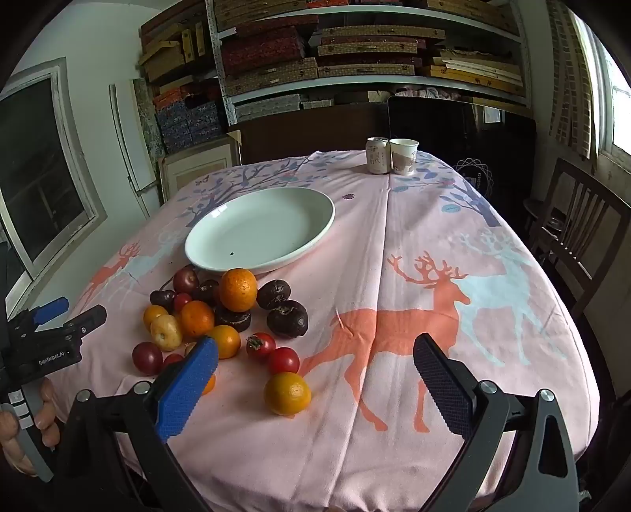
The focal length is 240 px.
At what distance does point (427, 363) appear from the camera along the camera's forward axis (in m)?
0.10

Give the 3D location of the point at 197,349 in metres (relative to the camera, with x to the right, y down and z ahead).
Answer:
(-0.051, 0.035, 0.092)

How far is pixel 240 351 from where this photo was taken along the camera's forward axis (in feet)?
0.78

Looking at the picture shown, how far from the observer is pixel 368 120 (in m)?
1.13

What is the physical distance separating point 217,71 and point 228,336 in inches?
60.97

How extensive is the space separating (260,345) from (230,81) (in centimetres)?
150.3

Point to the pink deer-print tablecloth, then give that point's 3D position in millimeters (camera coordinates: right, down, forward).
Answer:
(394,275), at (96, 9, 294)

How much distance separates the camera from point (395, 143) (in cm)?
51.3

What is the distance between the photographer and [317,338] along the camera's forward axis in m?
0.24

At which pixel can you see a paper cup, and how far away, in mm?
[402,156], 520 mm

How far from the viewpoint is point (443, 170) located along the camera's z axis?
53.2cm

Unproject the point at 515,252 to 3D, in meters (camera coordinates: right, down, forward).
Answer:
(0.298, -0.025, 0.276)

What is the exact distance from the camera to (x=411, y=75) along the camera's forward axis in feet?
3.11

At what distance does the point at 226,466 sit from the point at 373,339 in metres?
0.18

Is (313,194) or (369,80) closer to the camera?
(313,194)

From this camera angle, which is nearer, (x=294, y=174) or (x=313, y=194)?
(x=313, y=194)

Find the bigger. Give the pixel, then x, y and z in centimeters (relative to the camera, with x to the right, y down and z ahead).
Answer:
(238, 289), at (-7.8, 2.1, 23.4)

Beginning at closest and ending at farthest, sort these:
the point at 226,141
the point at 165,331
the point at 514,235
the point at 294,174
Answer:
the point at 165,331, the point at 514,235, the point at 294,174, the point at 226,141

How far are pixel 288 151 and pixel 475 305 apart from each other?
4.361 ft

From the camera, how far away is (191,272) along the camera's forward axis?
313mm
